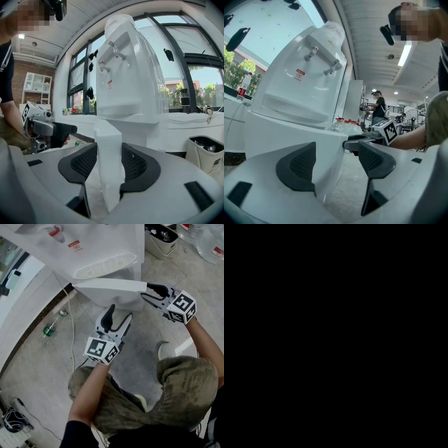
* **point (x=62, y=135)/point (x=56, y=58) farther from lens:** Point (x=56, y=58)
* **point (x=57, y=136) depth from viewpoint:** 7.0 inches
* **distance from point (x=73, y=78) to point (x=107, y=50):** 78.0 inches
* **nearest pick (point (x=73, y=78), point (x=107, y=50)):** Point (x=107, y=50)
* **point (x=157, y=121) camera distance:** 5.9 inches
